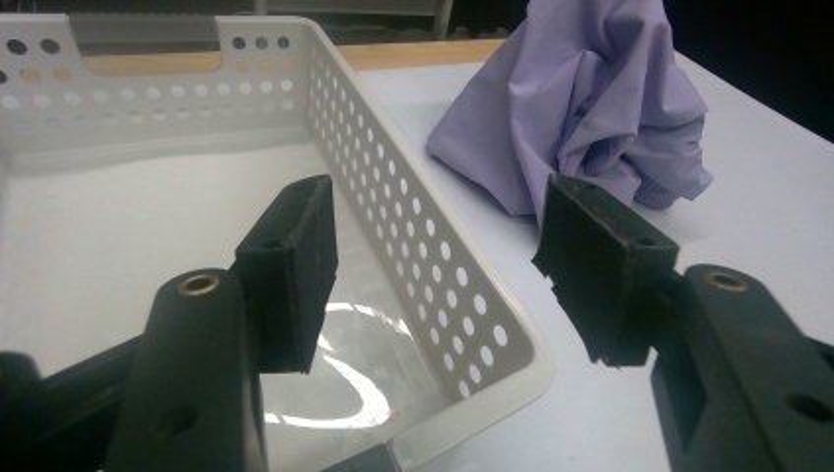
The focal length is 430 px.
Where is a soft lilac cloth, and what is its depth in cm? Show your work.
Position in the image: (581, 105)
Edges: (444, 117), (699, 96)
Span in the image = sqrt((699 - 444)^2 + (117 - 96)^2) = 256 px
Actual span ≈ 18.4 cm
Distance from the camera = focal length * actual span / span in the image = 430 * 18.4 / 256 = 30.9 cm
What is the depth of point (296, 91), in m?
0.33
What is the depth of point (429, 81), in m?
0.45
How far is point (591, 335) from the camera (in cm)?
9.0
